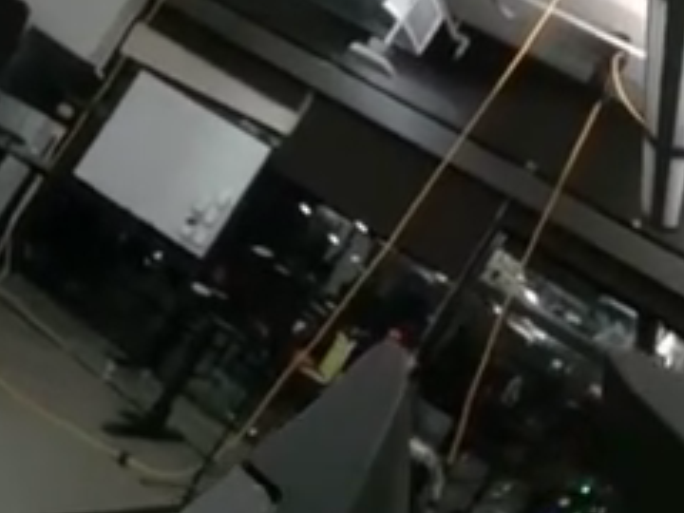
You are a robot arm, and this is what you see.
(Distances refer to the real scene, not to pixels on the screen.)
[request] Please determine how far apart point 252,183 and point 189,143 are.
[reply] 0.50 meters
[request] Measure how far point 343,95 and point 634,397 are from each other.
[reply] 5.60 meters
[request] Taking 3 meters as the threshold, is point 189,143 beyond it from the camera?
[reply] yep
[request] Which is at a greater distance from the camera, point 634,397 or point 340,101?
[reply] point 340,101
